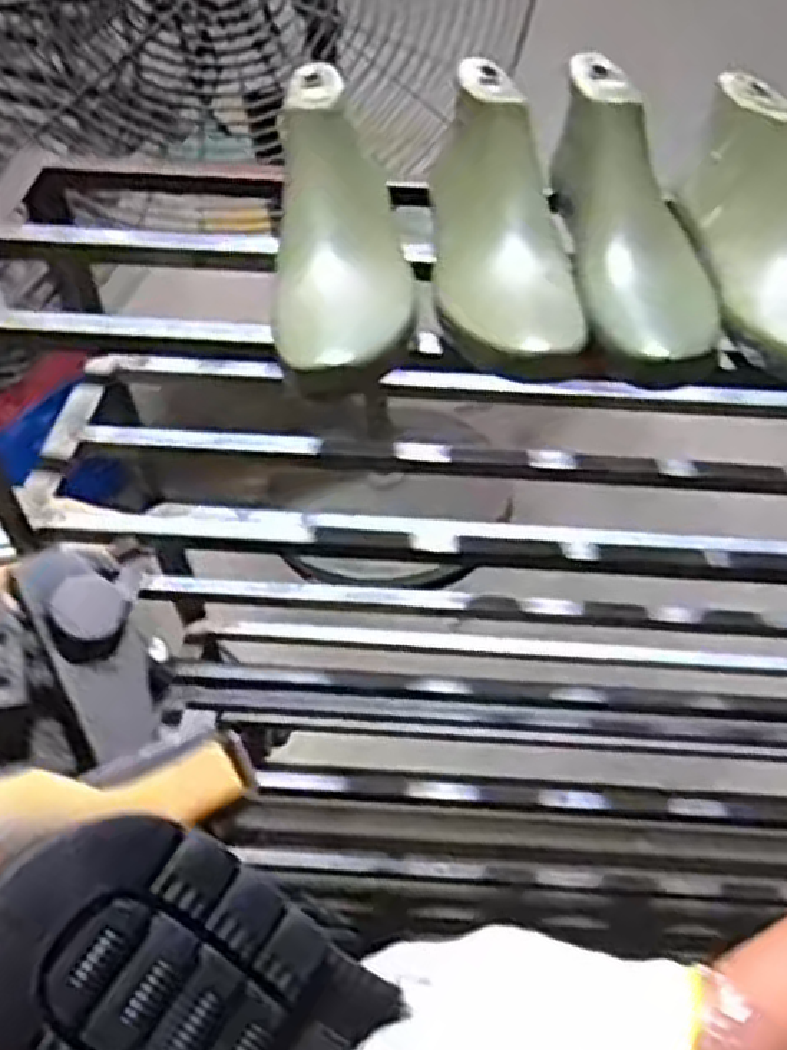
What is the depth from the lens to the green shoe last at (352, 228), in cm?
71.5
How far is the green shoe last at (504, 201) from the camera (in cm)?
73.1
